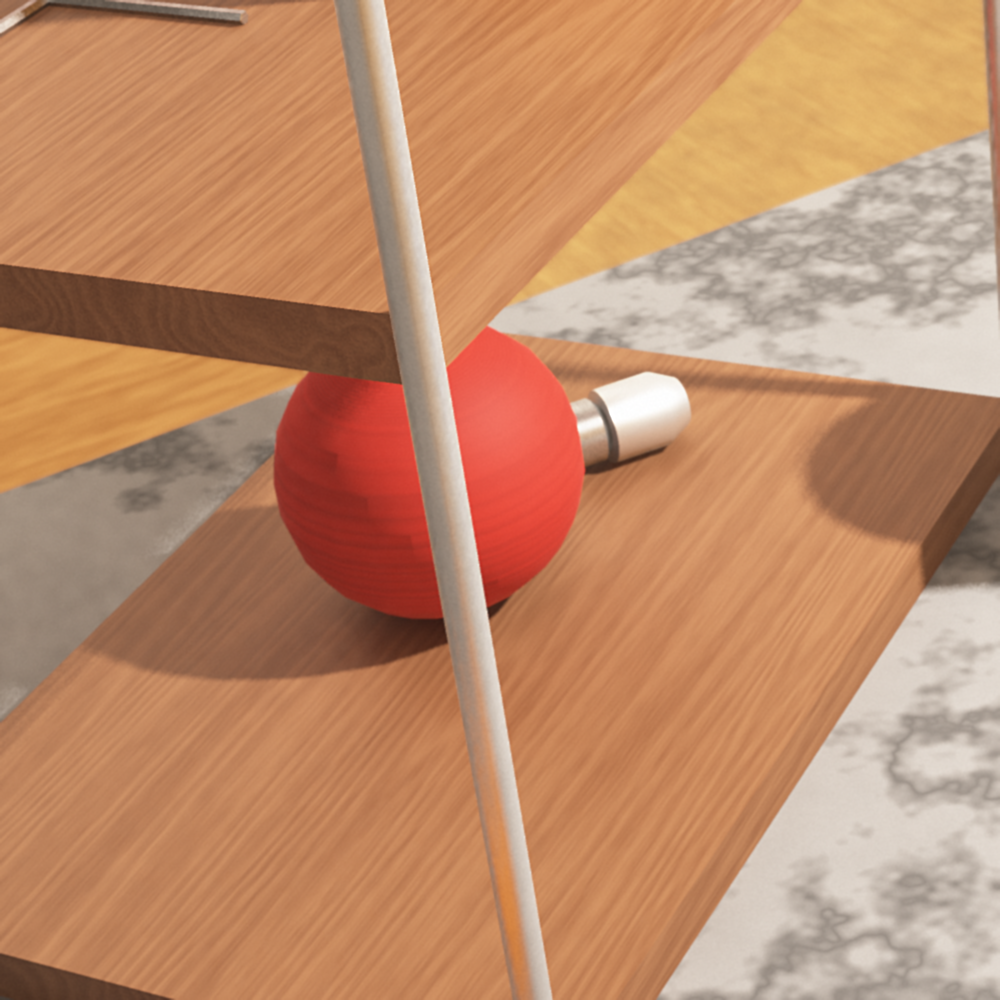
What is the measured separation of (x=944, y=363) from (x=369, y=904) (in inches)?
11.65

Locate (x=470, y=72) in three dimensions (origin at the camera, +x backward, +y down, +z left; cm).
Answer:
(-60.1, -8.9, 0.6)

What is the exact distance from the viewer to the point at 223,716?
2.446 feet

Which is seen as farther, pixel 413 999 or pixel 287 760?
pixel 287 760

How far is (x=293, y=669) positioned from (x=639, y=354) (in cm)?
17.7

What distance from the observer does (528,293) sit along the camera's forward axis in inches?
115.55

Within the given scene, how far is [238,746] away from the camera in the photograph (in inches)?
28.87

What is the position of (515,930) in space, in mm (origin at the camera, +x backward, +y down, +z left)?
(-580, 87, -3)

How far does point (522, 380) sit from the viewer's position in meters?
0.74

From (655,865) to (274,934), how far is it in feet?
0.29

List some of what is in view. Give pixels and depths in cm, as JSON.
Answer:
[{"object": "plug", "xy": [631, 417], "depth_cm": 81.3}]

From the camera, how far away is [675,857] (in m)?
0.67

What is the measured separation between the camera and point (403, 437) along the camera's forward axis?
0.72 meters

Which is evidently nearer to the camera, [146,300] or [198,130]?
[146,300]

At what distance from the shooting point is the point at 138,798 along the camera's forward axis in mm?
720

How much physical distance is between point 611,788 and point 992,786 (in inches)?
3.65

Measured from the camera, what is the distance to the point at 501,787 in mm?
561

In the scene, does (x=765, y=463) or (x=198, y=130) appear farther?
(x=765, y=463)
